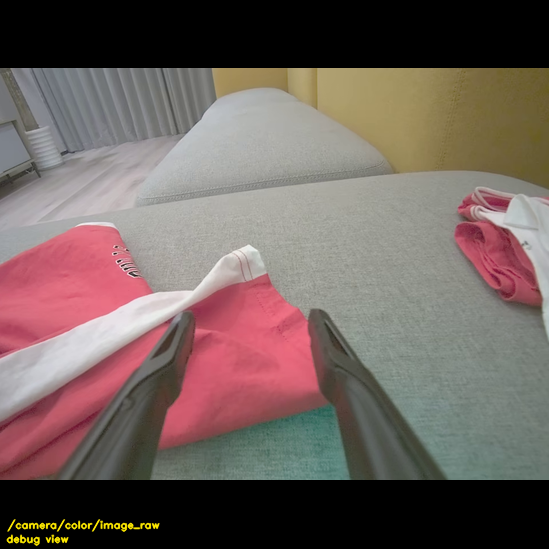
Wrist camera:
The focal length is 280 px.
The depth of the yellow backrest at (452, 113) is 489 mm.
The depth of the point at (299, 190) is 377 mm.
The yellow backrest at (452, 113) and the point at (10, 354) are 629 mm apart.
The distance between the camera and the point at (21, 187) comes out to 2216 mm.
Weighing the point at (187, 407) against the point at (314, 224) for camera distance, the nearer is the point at (187, 407).
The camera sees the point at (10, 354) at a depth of 124 mm.
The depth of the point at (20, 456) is 108 mm.
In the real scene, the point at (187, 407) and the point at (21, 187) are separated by 3081 mm, point to point.
